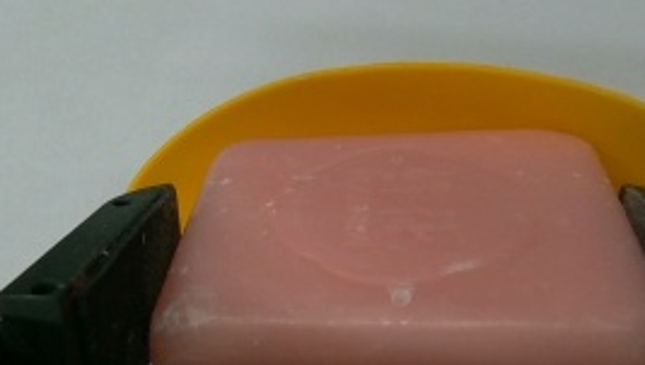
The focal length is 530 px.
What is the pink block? A bar of soap.
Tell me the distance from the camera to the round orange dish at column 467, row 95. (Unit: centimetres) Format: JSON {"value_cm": 9.1}
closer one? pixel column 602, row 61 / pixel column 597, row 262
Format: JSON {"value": "pixel column 597, row 262"}
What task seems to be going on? The gripper seems to be picking up or placing a bar of soap.
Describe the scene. A pink bar of soap with a faint oval imprint sits between two dark gripper fingers. Behind or beneath it is a yellow-orange dish with a curved rim. The background is a plain, pale grey surface.
